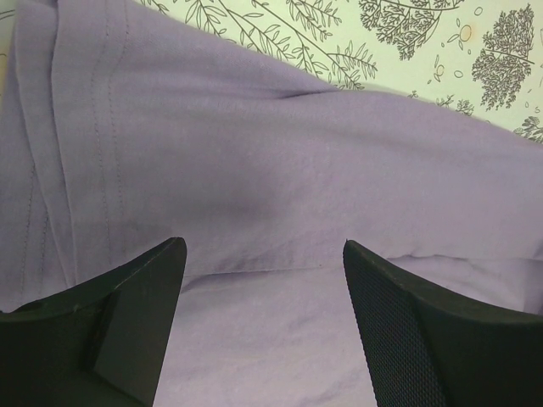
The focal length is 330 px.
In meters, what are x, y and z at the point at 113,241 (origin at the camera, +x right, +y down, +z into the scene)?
(-0.071, 0.016, 0.154)

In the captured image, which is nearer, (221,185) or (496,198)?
(221,185)

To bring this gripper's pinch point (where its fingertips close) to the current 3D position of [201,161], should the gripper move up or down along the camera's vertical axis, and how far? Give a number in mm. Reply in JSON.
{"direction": "up", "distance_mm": 39}

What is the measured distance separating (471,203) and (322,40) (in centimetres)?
17.6

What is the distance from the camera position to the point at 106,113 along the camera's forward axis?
135 mm

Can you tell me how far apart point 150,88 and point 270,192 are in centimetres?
7.6

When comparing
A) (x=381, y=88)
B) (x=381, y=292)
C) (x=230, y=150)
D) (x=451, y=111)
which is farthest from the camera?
(x=451, y=111)

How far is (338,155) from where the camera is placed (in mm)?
186

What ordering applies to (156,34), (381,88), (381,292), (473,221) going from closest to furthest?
(381,292) < (156,34) < (381,88) < (473,221)

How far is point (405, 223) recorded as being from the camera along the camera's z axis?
8.85 inches

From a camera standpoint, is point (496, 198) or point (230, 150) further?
point (496, 198)

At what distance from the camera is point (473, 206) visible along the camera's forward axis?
0.25m

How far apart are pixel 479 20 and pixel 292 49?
12.7cm

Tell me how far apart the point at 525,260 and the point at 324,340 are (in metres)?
0.23

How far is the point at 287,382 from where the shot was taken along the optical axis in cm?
23.9

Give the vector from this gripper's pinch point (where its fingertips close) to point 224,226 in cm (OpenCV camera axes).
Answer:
(-2.0, -0.7, 2.5)

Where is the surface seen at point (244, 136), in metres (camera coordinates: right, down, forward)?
(-0.010, -0.034, 0.161)

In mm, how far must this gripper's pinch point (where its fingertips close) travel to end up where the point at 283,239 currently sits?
44

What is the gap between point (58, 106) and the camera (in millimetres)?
127

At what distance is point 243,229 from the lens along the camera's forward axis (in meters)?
0.18

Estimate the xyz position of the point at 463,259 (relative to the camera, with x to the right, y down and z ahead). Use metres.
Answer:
(0.165, 0.043, 0.273)

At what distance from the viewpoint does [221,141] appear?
15.8 centimetres

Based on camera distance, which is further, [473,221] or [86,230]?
[473,221]

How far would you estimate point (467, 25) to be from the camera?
0.19 m

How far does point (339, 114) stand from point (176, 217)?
9.9cm

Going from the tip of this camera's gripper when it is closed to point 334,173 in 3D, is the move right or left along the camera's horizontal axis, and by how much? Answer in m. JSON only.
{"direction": "right", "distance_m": 0.041}

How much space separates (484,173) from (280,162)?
0.560 ft
